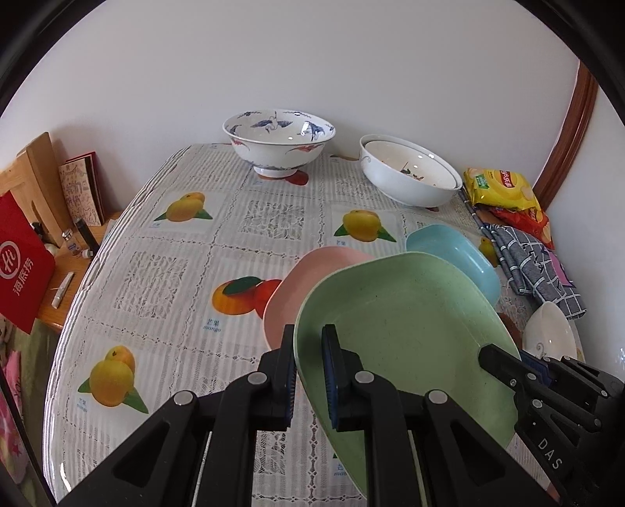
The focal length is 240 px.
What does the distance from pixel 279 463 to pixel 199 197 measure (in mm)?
339

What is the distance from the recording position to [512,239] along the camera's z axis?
0.300 meters

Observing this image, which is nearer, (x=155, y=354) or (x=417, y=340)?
(x=417, y=340)

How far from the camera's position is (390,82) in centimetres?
34.0

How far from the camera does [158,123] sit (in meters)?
0.381

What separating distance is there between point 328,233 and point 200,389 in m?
0.227

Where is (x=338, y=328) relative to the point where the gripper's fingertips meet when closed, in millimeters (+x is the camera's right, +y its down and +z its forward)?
(17, -1, 7)

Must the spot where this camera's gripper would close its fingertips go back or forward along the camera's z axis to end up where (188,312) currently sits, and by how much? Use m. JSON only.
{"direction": "forward", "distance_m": 0.080}

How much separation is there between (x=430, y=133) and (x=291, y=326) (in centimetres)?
52.7

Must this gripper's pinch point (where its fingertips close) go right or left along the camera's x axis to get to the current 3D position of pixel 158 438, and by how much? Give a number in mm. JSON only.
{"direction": "left", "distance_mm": 44}

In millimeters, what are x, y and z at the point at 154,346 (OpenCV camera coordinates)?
(-144, 70, 183)

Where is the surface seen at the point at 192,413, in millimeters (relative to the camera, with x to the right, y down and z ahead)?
(-36, 44, 58)

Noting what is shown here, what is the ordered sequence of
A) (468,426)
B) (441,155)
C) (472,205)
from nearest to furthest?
(468,426)
(472,205)
(441,155)

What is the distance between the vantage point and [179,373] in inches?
6.86

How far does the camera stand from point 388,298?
155 millimetres

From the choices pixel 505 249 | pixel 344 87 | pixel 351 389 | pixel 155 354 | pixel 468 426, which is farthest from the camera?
pixel 344 87

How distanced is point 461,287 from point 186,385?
23.5 cm

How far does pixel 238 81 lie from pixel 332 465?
0.580m

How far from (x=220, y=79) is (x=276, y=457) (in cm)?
57.2

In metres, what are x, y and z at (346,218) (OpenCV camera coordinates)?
(0.051, -0.071, 0.314)

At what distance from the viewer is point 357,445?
0.094 m

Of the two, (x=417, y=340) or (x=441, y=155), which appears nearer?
(x=417, y=340)

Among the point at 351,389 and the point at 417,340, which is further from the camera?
the point at 417,340

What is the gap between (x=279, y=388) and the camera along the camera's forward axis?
0.242 feet

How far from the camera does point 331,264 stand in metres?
0.247

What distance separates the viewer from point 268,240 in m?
0.280

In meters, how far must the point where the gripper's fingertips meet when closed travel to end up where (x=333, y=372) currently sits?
0.051
